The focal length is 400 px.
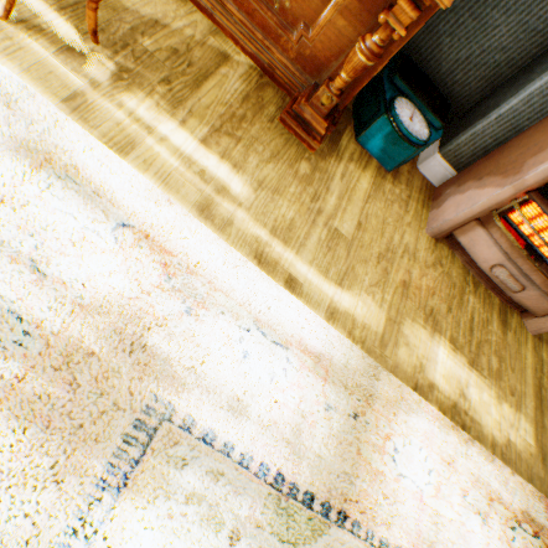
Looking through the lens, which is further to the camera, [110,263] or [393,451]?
[393,451]

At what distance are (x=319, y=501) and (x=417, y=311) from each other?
1259 mm

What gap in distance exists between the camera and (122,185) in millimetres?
1487

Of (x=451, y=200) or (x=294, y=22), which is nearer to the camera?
(x=294, y=22)

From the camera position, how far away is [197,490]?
120cm

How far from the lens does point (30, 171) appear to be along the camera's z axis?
131 cm

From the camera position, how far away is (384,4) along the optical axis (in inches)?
78.7

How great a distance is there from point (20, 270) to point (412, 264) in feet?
6.76

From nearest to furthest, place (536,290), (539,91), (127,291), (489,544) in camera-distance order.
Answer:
(127,291) → (489,544) → (539,91) → (536,290)

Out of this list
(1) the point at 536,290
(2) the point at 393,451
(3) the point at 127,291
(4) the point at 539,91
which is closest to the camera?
(3) the point at 127,291

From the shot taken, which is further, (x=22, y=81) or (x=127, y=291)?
(x=22, y=81)

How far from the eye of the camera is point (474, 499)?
1920 millimetres

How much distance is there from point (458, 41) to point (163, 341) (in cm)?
265

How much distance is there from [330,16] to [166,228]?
4.64 ft

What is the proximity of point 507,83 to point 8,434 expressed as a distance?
319 centimetres

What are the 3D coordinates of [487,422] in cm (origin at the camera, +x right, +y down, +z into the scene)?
(121, 86, 228)

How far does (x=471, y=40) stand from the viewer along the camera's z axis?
8.75ft

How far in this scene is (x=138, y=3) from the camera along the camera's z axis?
6.54 ft

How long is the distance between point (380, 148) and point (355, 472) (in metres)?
1.94

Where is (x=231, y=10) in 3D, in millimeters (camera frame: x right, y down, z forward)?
(-236, -1384, 2219)

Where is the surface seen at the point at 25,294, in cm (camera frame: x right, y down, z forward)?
(-75, 6, 115)

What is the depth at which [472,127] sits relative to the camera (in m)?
2.70

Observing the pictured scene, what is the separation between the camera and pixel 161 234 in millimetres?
1507
